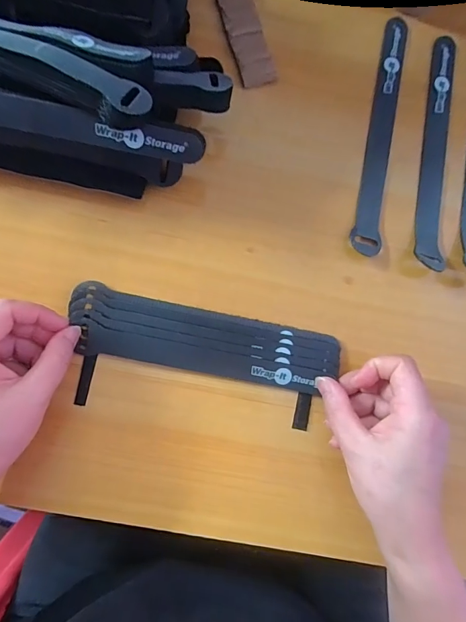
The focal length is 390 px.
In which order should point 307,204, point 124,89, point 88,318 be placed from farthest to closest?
point 307,204 → point 88,318 → point 124,89

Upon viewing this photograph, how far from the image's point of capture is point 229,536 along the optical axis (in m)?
0.29

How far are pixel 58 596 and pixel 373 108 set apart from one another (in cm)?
47.0

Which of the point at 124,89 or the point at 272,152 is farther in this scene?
the point at 272,152

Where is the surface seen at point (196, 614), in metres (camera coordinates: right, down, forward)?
(-0.023, 0.187, 0.240)

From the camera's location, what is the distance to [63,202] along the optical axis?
296 mm

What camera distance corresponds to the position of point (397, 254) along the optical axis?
31.5 cm

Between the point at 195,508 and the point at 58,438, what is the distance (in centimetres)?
11.3

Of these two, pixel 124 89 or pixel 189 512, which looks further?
pixel 189 512

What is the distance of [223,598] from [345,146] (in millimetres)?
357

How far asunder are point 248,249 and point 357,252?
0.286 ft

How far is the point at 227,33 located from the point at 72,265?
22.9 cm

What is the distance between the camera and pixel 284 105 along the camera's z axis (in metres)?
0.32

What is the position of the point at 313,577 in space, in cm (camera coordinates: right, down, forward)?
(7.0, 23.0, 33.6)

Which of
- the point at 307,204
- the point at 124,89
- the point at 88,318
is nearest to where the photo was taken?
the point at 124,89

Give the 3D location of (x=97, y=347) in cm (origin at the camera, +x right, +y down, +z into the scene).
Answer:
(-9.9, 2.7, 28.4)

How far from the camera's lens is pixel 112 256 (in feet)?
0.96

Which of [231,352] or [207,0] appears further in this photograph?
[207,0]

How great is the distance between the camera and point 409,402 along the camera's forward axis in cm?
24.6

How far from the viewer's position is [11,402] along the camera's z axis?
0.23 metres

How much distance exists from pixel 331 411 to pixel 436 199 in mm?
197

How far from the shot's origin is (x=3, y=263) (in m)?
0.29

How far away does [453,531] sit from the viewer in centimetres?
33.4
